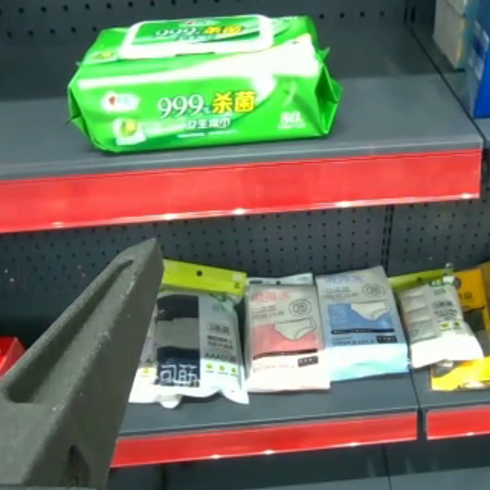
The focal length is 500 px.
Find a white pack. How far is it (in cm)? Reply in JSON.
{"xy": [286, 342], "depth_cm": 74.0}
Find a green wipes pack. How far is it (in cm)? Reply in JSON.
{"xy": [217, 81], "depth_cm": 36.6}
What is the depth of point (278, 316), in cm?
77.4
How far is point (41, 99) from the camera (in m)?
0.483
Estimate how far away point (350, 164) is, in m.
0.386
